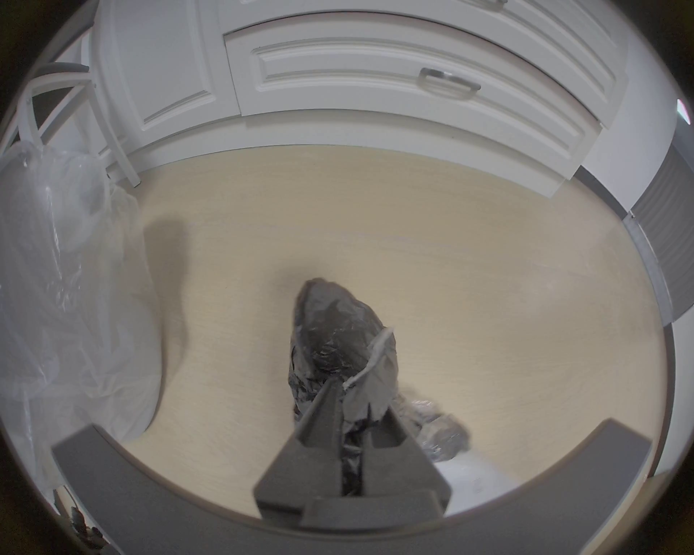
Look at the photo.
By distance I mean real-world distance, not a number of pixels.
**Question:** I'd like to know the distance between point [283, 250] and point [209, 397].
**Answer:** 174 mm

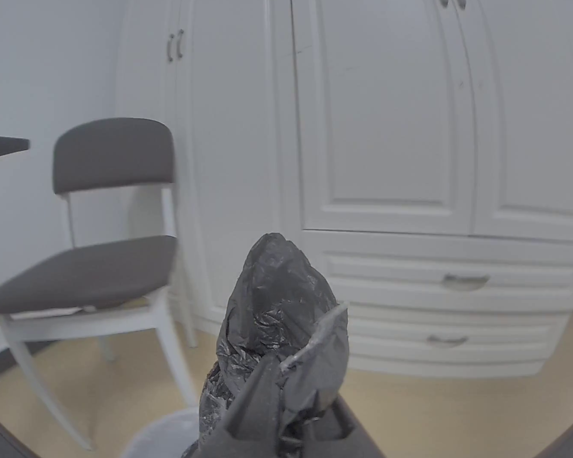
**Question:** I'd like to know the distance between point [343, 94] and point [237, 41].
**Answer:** 344 mm

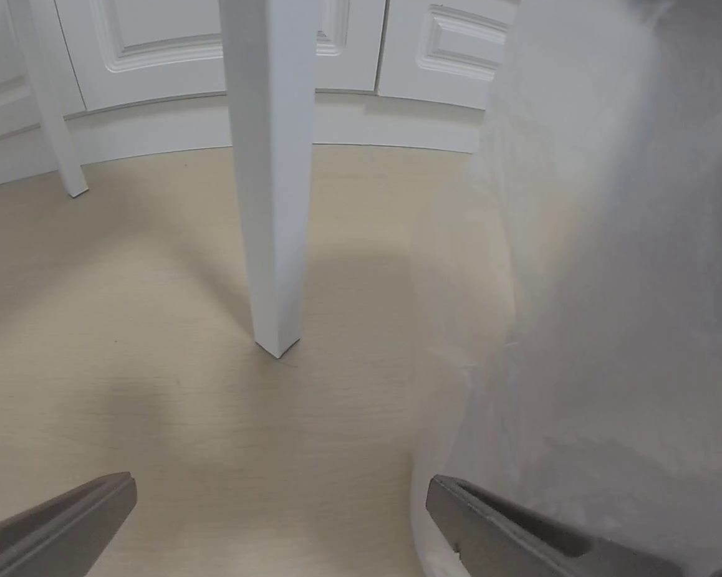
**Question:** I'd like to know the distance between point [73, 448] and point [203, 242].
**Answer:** 219 mm

